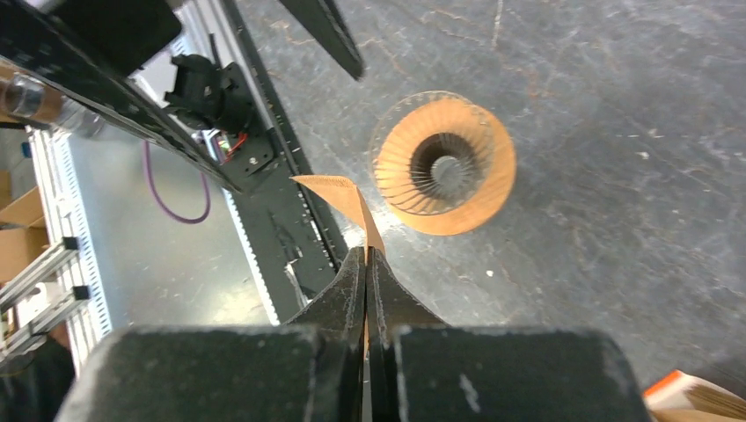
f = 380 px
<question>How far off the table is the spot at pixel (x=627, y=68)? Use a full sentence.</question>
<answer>The spot at pixel (x=627, y=68) is 0.00 meters above the table.</answer>
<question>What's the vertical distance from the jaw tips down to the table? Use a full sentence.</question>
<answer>To bring its tips level with the table, the hand must descend 0.33 meters.</answer>
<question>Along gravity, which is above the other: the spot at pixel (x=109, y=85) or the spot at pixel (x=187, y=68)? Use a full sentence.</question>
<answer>The one that's higher is the spot at pixel (x=109, y=85).</answer>
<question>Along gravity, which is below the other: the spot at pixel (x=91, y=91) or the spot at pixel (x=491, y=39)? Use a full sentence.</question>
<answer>Of the spot at pixel (x=91, y=91) and the spot at pixel (x=491, y=39), the spot at pixel (x=491, y=39) is lower.</answer>
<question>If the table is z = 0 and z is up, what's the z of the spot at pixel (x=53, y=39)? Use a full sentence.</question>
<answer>Measured up from the table, the spot at pixel (x=53, y=39) is at 0.40 meters.</answer>
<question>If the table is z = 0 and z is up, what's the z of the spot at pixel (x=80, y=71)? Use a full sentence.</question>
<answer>Measured up from the table, the spot at pixel (x=80, y=71) is at 0.39 meters.</answer>
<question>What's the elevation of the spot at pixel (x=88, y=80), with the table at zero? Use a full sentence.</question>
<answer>Relative to the table, the height of the spot at pixel (x=88, y=80) is 0.39 meters.</answer>
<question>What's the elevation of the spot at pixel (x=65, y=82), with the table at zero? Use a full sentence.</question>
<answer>Measured up from the table, the spot at pixel (x=65, y=82) is at 0.40 meters.</answer>
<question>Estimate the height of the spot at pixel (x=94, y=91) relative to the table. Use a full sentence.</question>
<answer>Relative to the table, the height of the spot at pixel (x=94, y=91) is 0.39 meters.</answer>
